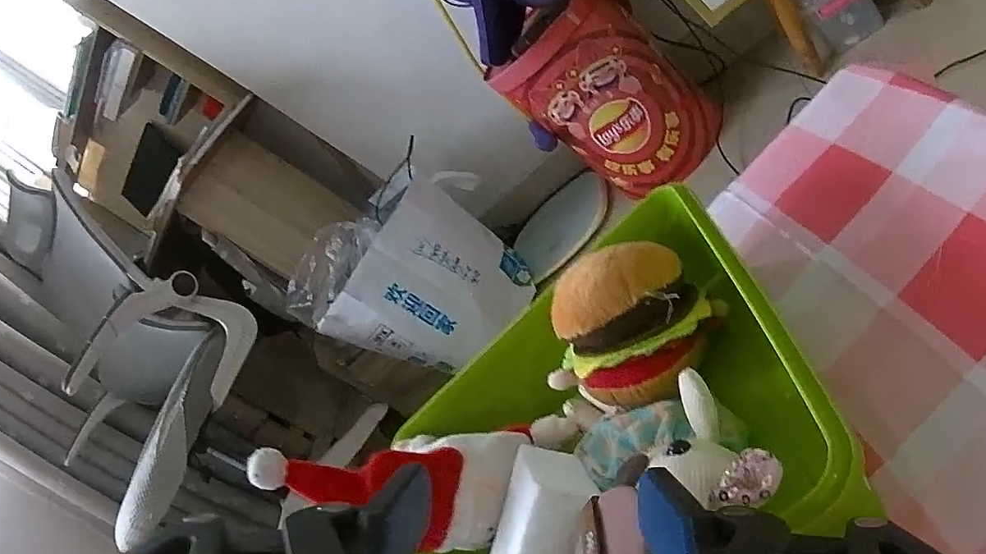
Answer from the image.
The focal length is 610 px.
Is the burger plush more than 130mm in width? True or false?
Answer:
False
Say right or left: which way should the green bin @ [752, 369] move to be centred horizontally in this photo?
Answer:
Left
